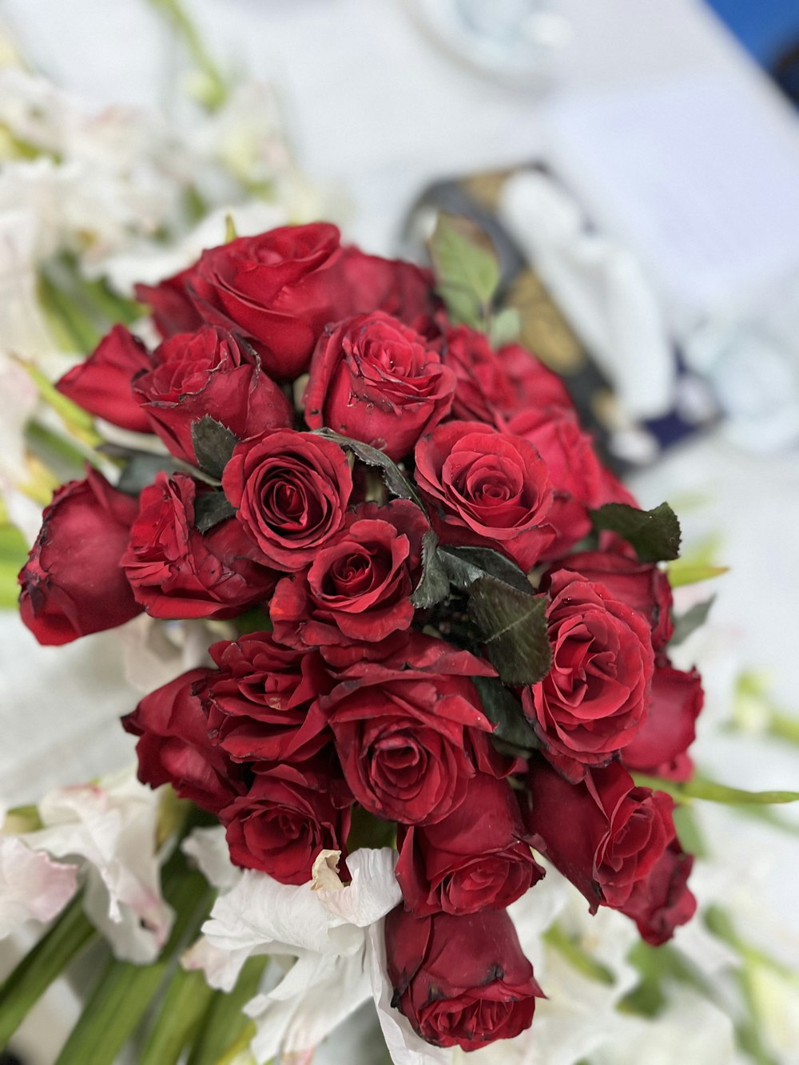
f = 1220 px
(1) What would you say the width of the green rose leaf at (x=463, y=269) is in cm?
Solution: Approx. 2.7 cm
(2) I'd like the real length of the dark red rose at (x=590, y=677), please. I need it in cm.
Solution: Approx. 6.1 cm
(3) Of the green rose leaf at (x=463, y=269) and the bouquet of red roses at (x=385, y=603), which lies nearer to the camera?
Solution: The bouquet of red roses
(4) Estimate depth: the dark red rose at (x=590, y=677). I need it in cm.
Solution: Approx. 38.8 cm
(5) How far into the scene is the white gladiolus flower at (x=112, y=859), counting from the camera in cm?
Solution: Approx. 44.2 cm
